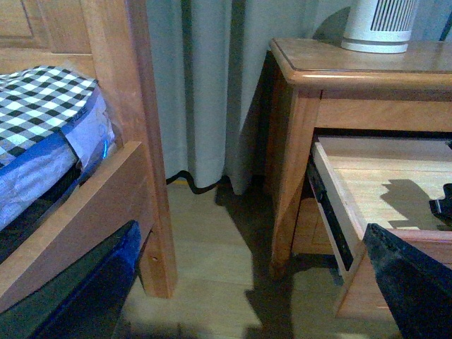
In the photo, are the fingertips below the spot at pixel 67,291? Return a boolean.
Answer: false
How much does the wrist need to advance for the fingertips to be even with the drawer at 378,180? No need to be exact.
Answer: 26 centimetres
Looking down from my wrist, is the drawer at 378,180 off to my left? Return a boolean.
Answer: false
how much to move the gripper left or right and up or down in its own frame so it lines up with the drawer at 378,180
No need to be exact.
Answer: right by 21 centimetres; down by 13 centimetres
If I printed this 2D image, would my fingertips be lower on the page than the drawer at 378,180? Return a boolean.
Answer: true
